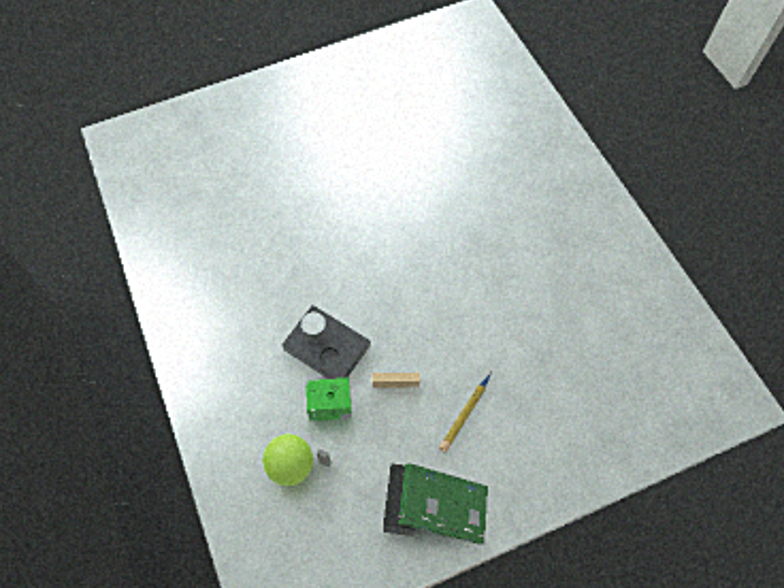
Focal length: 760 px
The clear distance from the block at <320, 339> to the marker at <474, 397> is 167 mm.
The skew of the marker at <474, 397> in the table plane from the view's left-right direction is 57°.
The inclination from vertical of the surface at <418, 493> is 58°.
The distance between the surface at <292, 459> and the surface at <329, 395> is 108 mm.
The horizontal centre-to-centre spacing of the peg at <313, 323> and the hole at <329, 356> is 46 mm.
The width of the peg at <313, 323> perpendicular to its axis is 35 mm.
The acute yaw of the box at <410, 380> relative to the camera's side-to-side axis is 1°.
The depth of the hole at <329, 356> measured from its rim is 8 mm.
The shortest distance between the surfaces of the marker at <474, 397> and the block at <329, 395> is 131 mm.
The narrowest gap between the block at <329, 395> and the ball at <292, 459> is 34 mm.
